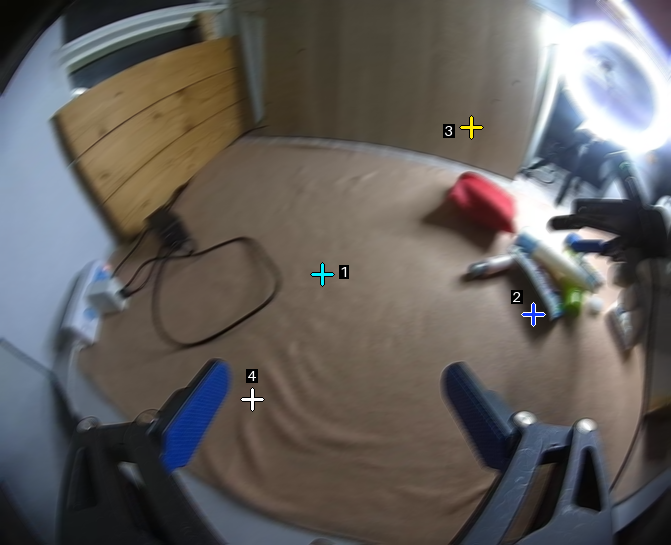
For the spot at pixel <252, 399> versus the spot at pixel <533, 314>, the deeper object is the spot at pixel <533, 314>.
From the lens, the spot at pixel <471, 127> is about 37.5 centimetres away.
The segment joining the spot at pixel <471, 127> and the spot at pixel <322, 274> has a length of 40.7 centimetres.
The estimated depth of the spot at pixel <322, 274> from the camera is 28.3 centimetres.
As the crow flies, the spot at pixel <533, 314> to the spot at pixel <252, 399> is 32.2 centimetres.
